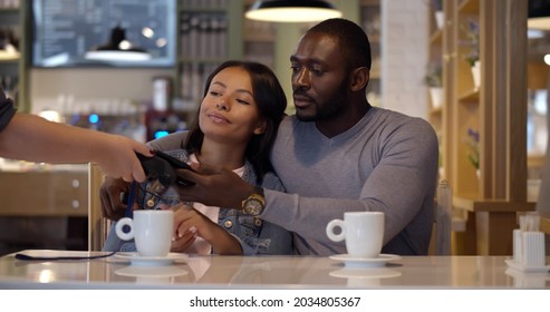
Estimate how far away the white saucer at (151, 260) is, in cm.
273.2
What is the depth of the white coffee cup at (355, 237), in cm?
274.6
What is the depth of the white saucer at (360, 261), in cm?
272.1
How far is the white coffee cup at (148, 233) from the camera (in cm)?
275.5
